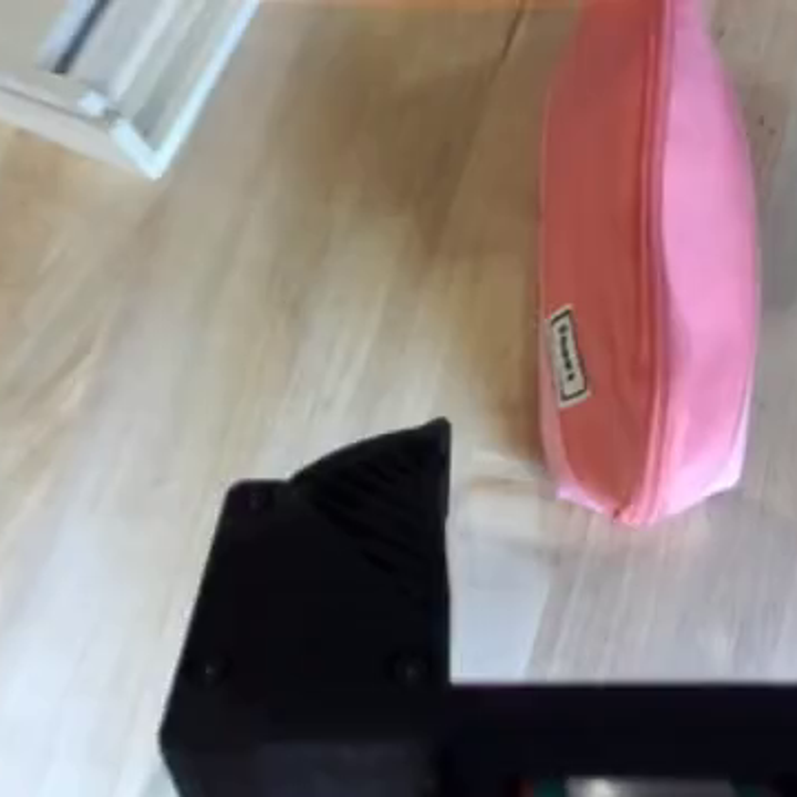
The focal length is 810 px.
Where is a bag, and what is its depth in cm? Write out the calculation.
Location: (647, 180)
Edge pixels: (541, 262), (756, 262)
Apparent size = 756 - 541 = 215 px
True size ≈ 7.8 cm
Distance from the camera = focal length * true size / apparent size = 810 * 7.8 / 215 = 29.4 cm
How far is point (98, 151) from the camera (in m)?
0.391
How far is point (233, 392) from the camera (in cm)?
37.0
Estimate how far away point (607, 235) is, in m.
0.281
